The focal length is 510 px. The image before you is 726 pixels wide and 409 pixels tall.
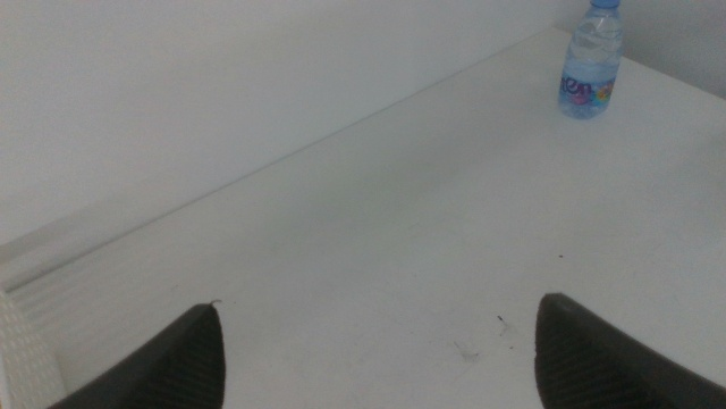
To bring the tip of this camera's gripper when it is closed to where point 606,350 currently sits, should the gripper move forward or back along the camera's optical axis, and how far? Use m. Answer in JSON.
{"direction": "back", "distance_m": 0.030}

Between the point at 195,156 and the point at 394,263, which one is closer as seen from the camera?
the point at 394,263

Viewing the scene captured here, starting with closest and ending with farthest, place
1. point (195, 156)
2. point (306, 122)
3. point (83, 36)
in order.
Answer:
1. point (83, 36)
2. point (195, 156)
3. point (306, 122)

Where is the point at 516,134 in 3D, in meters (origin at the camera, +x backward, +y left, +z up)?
(-0.658, -0.196, 0.089)

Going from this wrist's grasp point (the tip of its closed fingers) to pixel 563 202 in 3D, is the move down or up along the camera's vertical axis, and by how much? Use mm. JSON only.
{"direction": "up", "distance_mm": 33}

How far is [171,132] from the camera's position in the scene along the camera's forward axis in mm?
587

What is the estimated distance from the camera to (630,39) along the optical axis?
3.075ft

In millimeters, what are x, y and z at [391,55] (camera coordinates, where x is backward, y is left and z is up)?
(-716, -39, 207)

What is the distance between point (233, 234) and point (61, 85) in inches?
8.96

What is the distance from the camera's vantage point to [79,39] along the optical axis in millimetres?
480

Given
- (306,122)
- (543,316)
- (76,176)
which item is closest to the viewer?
(543,316)

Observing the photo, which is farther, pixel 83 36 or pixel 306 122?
pixel 306 122

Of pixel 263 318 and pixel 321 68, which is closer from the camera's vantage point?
pixel 263 318

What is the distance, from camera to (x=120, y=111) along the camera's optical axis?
1.775 ft

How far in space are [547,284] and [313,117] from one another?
37.0 centimetres

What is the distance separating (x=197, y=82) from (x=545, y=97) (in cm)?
45.0

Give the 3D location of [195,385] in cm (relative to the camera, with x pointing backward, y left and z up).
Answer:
(-10.1, 3.3, -3.5)

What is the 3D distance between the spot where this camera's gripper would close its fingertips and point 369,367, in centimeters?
36.2

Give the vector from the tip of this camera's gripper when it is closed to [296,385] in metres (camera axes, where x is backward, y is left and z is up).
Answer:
(-0.339, 0.064, -0.130)

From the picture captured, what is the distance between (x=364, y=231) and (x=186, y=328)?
47.9 centimetres

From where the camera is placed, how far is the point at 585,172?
0.599m

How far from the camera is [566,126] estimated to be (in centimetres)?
65.5

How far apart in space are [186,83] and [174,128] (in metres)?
0.055

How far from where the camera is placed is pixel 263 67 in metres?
0.614

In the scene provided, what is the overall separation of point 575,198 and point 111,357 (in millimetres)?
511

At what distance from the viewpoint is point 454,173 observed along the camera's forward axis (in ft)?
2.053

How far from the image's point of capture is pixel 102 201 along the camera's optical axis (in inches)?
23.06
